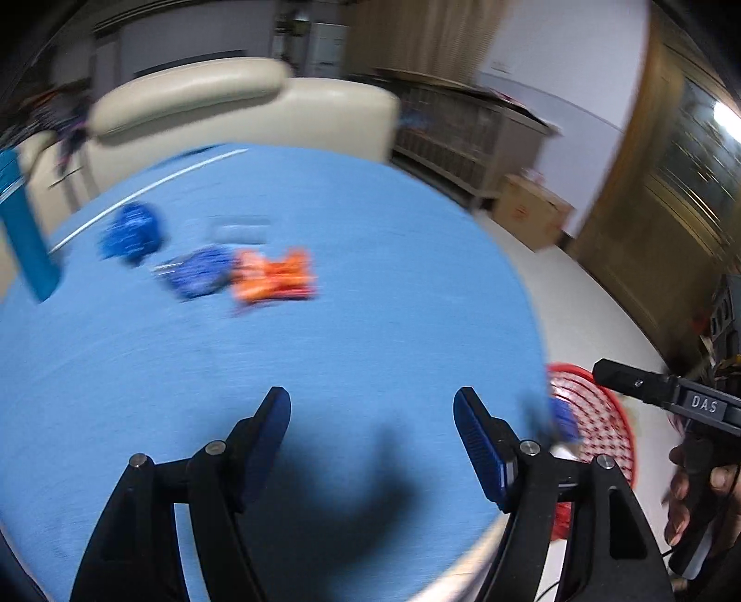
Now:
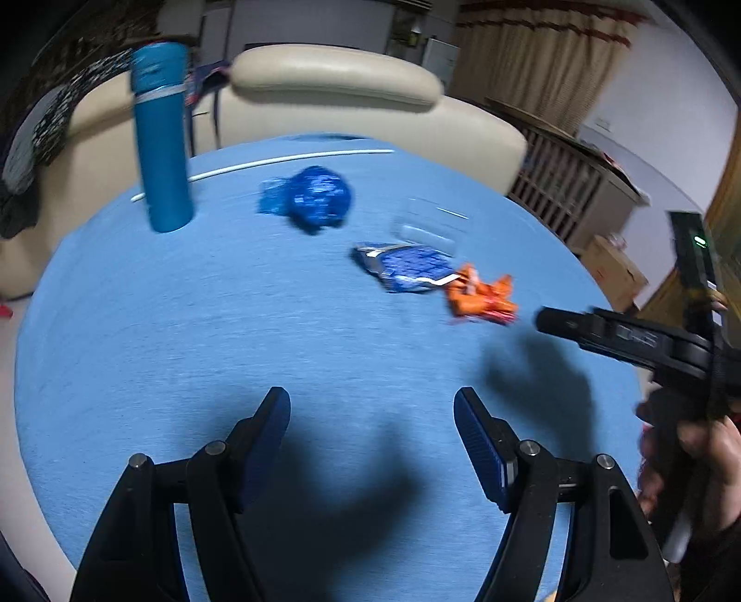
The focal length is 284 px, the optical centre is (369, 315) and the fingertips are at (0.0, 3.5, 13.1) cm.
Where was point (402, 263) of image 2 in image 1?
[194, 270]
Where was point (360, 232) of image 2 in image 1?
[177, 248]
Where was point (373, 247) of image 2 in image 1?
[174, 263]
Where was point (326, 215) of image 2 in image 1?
[142, 245]
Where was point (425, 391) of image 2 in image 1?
[202, 391]
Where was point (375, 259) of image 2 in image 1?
[174, 273]
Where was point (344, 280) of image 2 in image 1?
[152, 300]
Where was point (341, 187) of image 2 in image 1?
[149, 215]
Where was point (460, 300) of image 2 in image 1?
[244, 289]
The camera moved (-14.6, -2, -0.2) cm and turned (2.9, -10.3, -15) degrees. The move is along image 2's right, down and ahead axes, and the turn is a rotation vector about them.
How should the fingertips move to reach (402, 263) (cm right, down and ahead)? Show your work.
Same point in image 1: (194, 270)
Lens distortion: too large to triangulate
Depth ≈ 26.3 cm
Right of the camera = (x - centre x) * depth / focal length = (402 - 369) * 26.3 / 284 = 3.1 cm
Down from the camera = (y - centre y) * depth / focal length = (263 - 315) * 26.3 / 284 = -4.8 cm
Offset = (right, down, depth) - fingertips = (3.1, -4.8, 26.3) - (0.0, 3.5, 13.1) = (3.1, -8.3, 13.2) cm
Would closing now pinch that exact spot? no
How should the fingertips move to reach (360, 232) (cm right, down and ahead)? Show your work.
Same point in image 1: (177, 248)
Lens distortion: too large to triangulate
Depth ≈ 32.9 cm
Right of the camera ≈ -1.1 cm
Down from the camera ≈ -9.9 cm
Offset = (right, down, depth) - fingertips = (-1.1, -9.9, 32.9) - (0.0, 3.5, 13.1) = (-1.1, -13.4, 19.8) cm
Would closing now pinch that exact spot? no
